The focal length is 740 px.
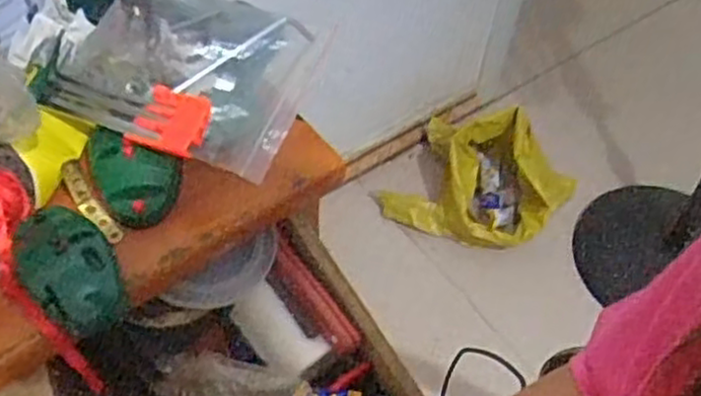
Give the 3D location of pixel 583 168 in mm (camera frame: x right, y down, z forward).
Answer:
(504, -64, 1592)

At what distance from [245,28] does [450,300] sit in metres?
0.951

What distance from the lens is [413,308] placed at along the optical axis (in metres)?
1.453

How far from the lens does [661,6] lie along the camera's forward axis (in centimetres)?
188.6

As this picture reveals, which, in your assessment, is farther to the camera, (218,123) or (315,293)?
(315,293)

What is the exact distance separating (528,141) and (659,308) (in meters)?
1.145

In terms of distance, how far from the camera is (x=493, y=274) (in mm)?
1493

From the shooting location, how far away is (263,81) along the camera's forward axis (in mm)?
618

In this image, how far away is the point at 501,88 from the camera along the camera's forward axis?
6.408 feet

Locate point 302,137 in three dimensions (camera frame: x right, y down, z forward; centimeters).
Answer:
(-4.2, -5.2, 64.6)

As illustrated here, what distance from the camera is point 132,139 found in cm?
57.0

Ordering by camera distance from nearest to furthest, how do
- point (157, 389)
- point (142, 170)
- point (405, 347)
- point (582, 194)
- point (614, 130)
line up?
point (142, 170) → point (157, 389) → point (405, 347) → point (582, 194) → point (614, 130)

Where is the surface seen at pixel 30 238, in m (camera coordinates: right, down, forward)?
(-0.238, 0.030, 0.552)

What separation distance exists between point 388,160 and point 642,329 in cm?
125.8

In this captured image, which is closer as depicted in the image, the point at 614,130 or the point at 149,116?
the point at 149,116

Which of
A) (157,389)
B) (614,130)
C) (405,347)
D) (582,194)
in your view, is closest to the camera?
(157,389)

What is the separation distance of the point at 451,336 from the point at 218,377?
85.6 cm

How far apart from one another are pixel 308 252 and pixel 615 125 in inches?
53.26

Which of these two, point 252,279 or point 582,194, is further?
point 582,194

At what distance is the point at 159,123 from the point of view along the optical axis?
565mm

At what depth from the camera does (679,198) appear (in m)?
1.470

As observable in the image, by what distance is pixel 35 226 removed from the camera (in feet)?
1.820

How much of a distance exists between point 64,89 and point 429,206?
100.4 centimetres
